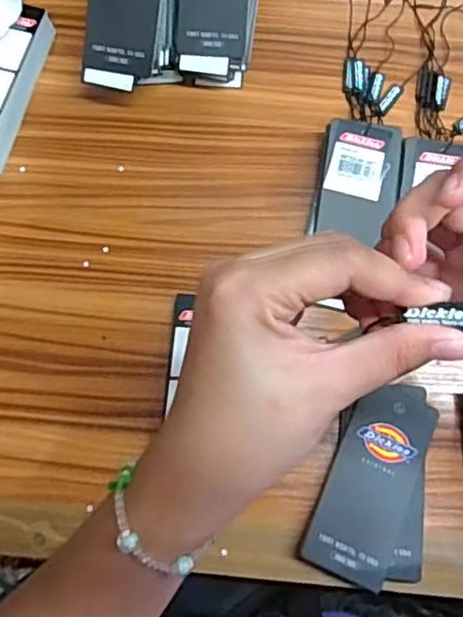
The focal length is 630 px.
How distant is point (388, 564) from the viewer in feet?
1.261

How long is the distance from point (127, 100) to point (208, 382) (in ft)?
1.008

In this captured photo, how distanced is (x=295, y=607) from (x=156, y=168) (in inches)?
12.55

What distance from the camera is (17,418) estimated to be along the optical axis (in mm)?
421

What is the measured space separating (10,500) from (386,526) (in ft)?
0.742

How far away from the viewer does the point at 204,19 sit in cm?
42.0

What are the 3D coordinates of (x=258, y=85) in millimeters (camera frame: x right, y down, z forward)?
(20, -170, 457)

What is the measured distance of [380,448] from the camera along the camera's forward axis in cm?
39.4

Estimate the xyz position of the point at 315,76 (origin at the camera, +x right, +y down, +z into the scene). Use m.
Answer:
(0.063, -0.177, 0.453)

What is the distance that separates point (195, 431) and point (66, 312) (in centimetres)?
23.2

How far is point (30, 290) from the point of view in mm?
434

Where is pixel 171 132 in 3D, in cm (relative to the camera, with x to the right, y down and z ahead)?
(-4.3, -13.1, 45.2)

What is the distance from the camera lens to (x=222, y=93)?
1.495 feet

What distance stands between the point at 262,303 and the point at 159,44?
0.951 feet

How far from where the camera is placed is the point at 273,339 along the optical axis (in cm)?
21.2

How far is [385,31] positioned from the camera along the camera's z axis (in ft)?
1.497

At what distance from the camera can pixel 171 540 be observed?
0.781ft

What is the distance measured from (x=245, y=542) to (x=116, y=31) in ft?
1.114
